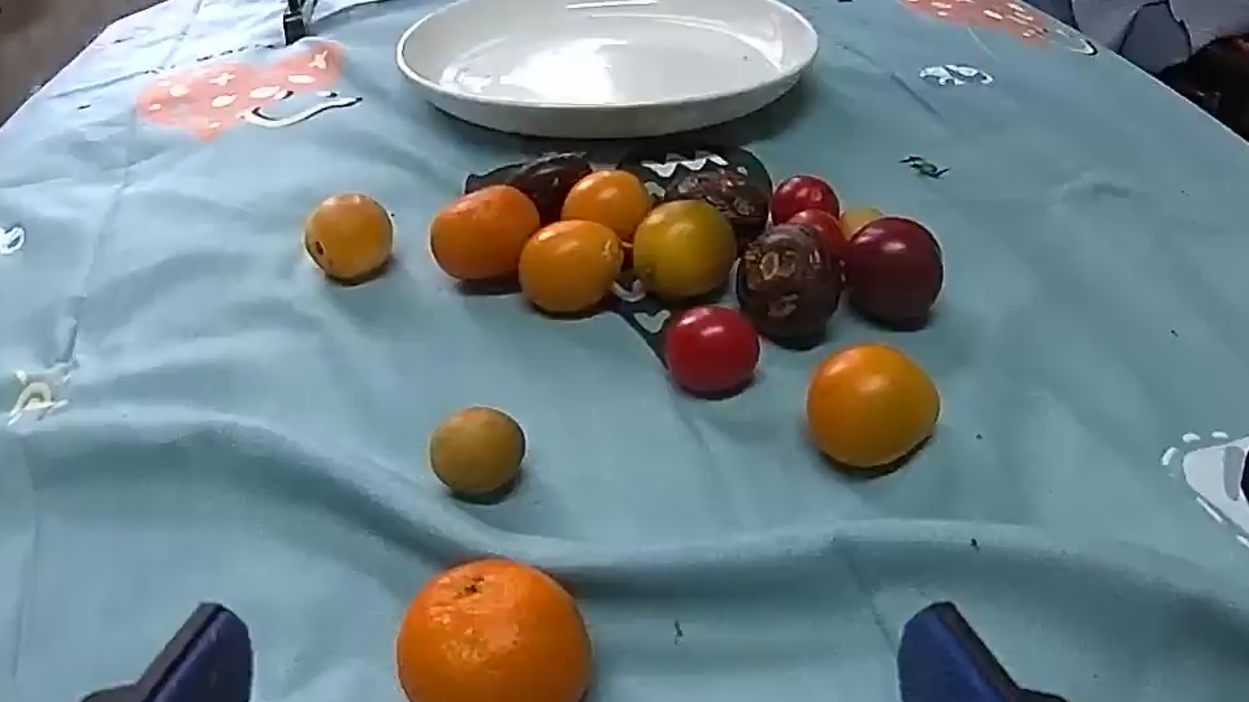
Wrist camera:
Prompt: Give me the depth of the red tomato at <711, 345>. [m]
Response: Approximately 0.258 m.

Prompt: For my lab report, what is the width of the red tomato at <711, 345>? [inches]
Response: Close to 1.2 in.

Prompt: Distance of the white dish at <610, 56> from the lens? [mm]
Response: Estimated at 490 mm.

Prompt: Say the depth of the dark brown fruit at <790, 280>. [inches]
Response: I'd estimate 10.7 in.

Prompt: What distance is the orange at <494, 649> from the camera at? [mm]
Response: 166 mm or so.

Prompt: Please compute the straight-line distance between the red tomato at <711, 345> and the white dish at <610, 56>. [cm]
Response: 30.6 cm

